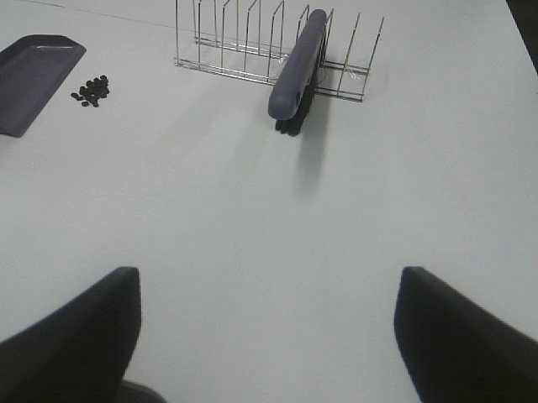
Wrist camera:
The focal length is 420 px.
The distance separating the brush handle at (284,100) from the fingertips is 29 centimeters.
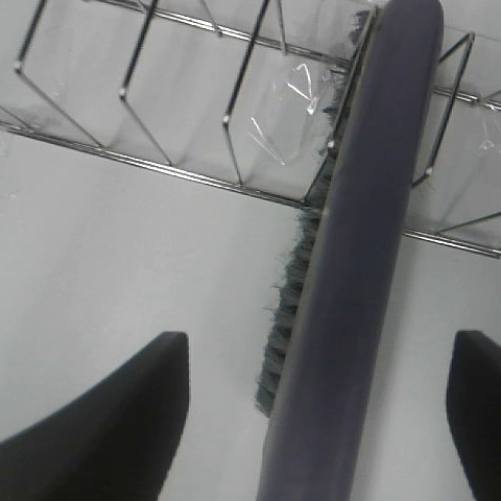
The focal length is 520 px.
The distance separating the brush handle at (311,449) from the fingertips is 6 centimeters.
